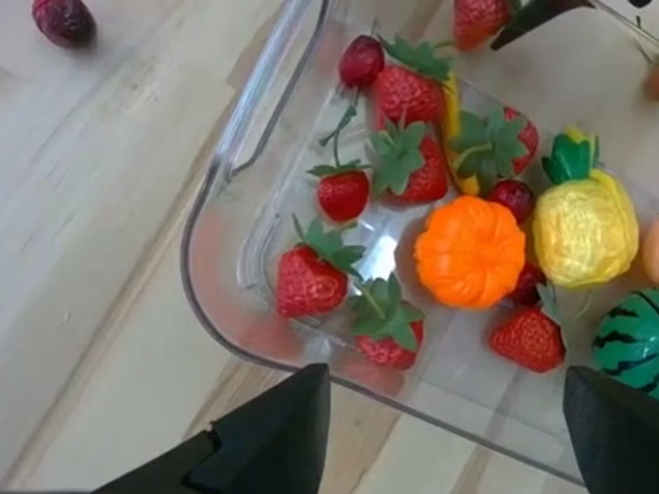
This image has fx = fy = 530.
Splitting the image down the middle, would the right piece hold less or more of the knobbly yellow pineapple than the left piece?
more

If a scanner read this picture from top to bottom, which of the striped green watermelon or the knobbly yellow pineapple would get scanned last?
the striped green watermelon

